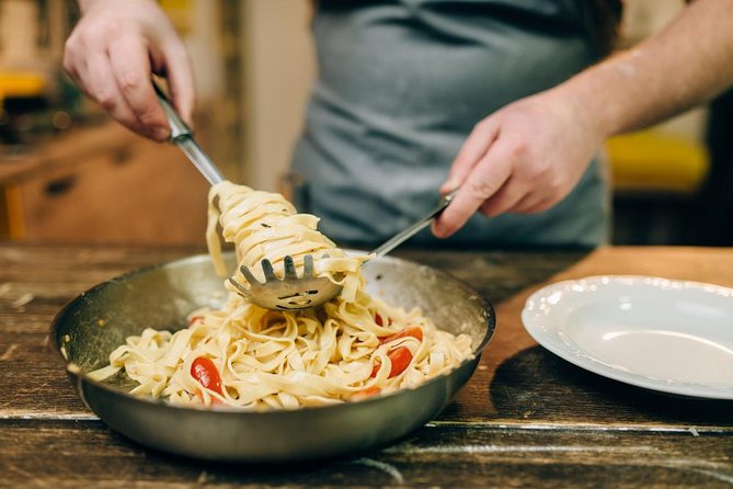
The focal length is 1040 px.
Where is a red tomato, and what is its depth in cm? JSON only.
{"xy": [397, 362], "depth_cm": 68.9}
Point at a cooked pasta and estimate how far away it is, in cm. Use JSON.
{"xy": [285, 340], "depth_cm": 71.0}
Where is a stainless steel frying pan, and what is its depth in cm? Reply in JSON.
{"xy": [241, 427], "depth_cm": 55.4}
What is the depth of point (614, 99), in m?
0.831
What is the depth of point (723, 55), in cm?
84.3
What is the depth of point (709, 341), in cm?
71.6
